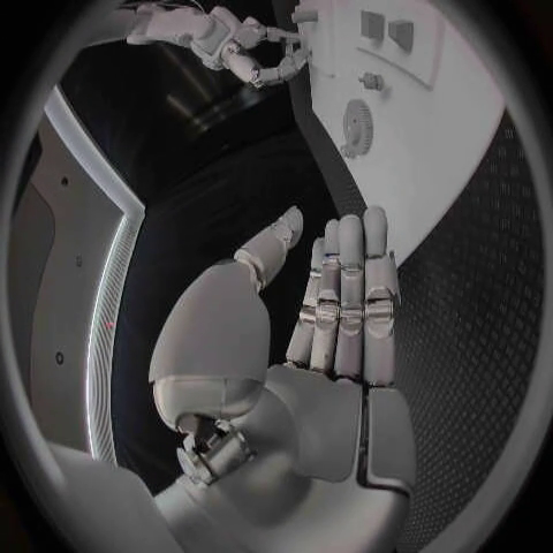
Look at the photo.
Tell me the distance from the viewpoint to the spot at pixel (406, 304). Reply in plain English.
The spot at pixel (406, 304) is at a depth of 6 inches.
Length of the straight line joining the spot at pixel (203, 191) and the spot at pixel (158, 175)? Reply in plain English.
The real-world distance between the spot at pixel (203, 191) and the spot at pixel (158, 175) is approximately 24 inches.
How far apart, point to point, are the spot at pixel (219, 134) and the spot at pixel (388, 172)? Reply in plain English.
The Euclidean distance from the spot at pixel (219, 134) to the spot at pixel (388, 172) measures 55 inches.
Is the spot at pixel (414, 292) at a shallower depth than the spot at pixel (225, 129)? (Y/N)
Y
Distance of the spot at pixel (158, 175) from camera < 80 inches? (Y/N)
Y
Figure out whether the spot at pixel (388, 172) or the spot at pixel (219, 134) is nearer the camera. Reply in plain English.
Between the spot at pixel (219, 134) and the spot at pixel (388, 172), the one more in the foreground is the spot at pixel (388, 172).
What distance is the spot at pixel (203, 191) from the camera at? Reply in plain English.
Seen from the camera, the spot at pixel (203, 191) lies at a depth of 45 inches.
